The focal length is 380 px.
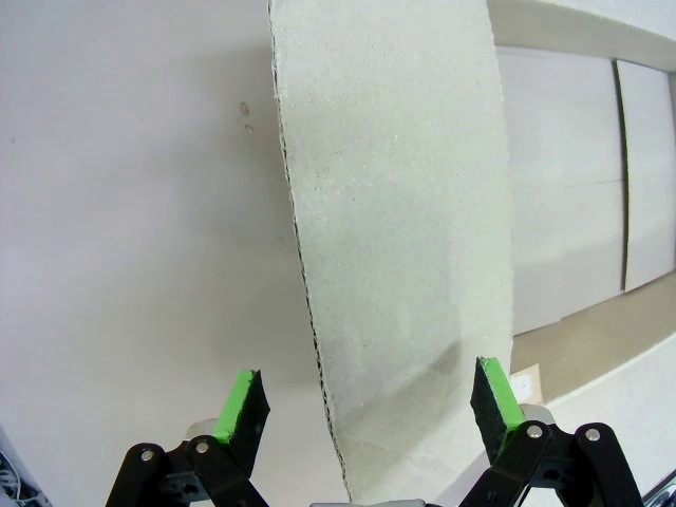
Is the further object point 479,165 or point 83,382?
point 83,382

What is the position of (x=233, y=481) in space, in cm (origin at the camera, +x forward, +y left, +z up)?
(8.0, 2.5, -5.4)

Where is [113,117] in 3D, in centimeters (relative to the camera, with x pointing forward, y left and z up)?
(22.5, 15.8, 10.0)

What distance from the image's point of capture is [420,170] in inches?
5.16

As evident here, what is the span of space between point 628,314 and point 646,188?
0.14 metres

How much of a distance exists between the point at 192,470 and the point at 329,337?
67mm

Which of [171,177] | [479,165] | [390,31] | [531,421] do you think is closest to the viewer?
[531,421]

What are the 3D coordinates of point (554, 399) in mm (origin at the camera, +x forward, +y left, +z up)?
(222, -148, -96)

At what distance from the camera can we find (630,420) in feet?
0.74

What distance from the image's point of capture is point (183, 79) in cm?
22.9

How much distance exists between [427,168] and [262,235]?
0.510 feet

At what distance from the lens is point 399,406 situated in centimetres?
15.0

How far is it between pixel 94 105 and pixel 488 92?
253 mm

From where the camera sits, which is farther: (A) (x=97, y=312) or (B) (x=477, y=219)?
(A) (x=97, y=312)

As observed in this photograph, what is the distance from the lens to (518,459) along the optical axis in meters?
0.08

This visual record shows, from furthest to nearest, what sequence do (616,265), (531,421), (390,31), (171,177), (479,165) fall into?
1. (616,265)
2. (171,177)
3. (479,165)
4. (390,31)
5. (531,421)

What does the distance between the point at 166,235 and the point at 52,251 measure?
0.326 feet

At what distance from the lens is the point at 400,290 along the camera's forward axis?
139 millimetres

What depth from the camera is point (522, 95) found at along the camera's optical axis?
0.886ft

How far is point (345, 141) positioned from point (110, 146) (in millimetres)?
201

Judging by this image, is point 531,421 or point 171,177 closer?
point 531,421

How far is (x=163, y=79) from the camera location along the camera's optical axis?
0.743 ft

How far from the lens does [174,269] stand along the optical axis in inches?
10.07
